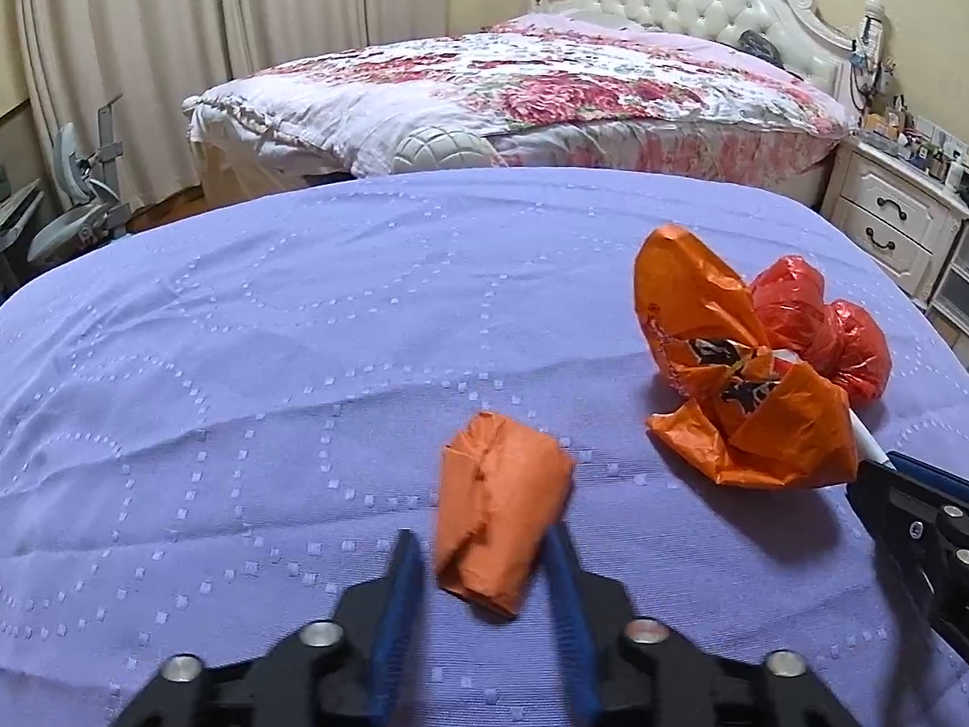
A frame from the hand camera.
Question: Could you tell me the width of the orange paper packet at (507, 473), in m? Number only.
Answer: 0.03

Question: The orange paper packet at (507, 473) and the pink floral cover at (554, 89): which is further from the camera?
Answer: pink floral cover

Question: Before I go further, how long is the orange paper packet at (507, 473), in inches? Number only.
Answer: 2

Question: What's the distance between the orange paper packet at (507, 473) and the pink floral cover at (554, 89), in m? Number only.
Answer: 0.61

